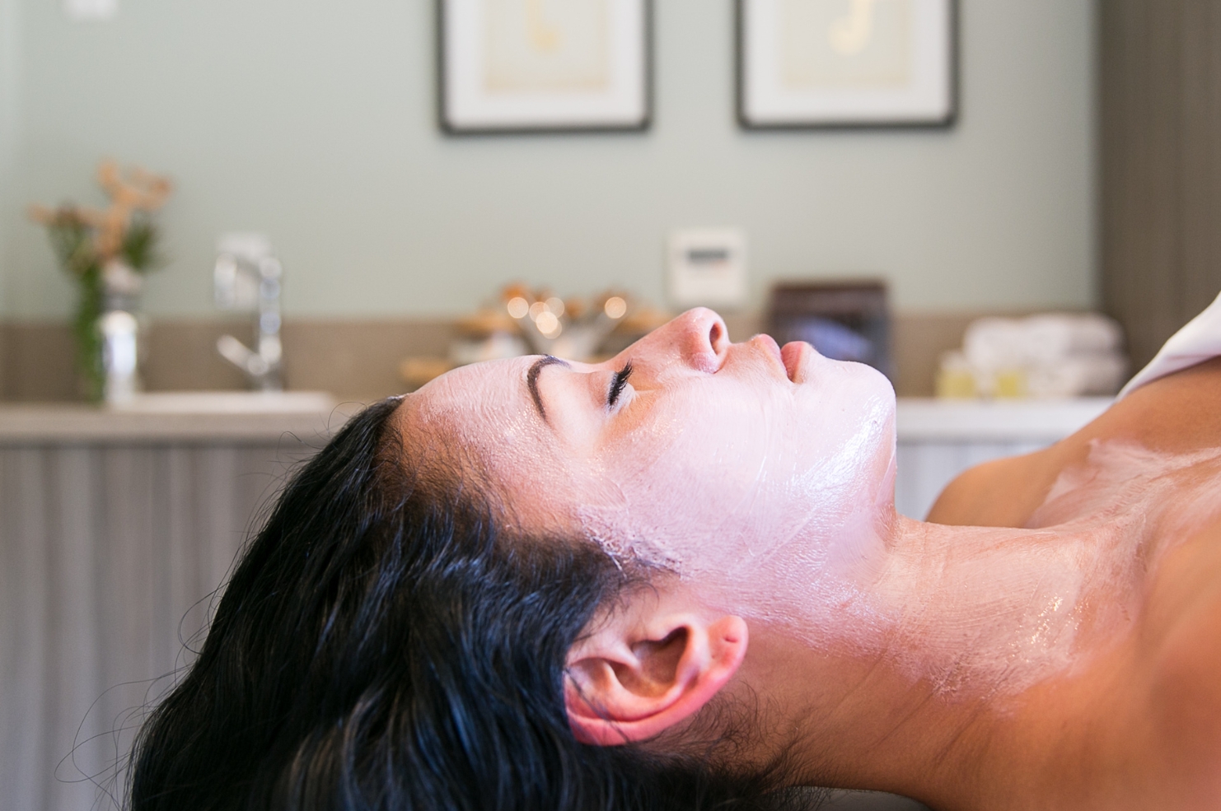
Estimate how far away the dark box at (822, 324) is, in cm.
239.8
